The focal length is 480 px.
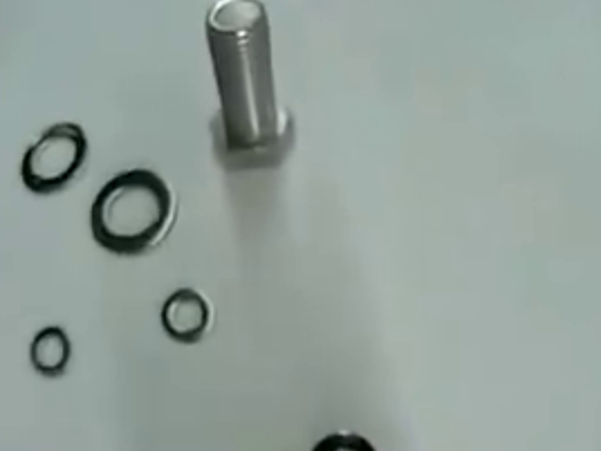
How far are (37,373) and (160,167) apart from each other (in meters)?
0.10

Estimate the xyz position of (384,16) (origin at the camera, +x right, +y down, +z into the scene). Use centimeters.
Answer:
(4.2, -10.7, 22.5)

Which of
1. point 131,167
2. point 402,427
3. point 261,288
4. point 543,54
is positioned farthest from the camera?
point 543,54

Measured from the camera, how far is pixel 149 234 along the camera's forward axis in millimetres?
176

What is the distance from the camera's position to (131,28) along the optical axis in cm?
22.8

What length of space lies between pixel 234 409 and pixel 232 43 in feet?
0.38

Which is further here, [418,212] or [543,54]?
[543,54]

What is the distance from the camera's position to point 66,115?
204 millimetres

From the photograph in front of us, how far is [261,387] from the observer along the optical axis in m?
0.15

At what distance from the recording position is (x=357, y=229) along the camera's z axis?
17.5cm

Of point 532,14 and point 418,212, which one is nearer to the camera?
point 418,212

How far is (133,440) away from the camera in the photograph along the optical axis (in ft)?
0.47

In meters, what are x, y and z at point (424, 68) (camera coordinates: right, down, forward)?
(0.057, -0.074, 0.209)

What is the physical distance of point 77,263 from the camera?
0.565 feet

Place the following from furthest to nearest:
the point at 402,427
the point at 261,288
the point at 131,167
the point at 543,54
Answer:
the point at 543,54, the point at 131,167, the point at 261,288, the point at 402,427

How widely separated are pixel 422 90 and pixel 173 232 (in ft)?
0.40

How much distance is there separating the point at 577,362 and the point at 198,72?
20.2 cm

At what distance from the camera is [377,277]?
167mm

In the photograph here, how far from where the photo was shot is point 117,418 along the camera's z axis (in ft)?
0.48

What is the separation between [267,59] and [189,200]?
65mm

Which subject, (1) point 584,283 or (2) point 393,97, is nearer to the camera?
(1) point 584,283

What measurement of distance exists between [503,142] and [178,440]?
17.5 cm

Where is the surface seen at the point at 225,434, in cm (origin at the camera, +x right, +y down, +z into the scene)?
(-2.5, 6.8, 14.5)
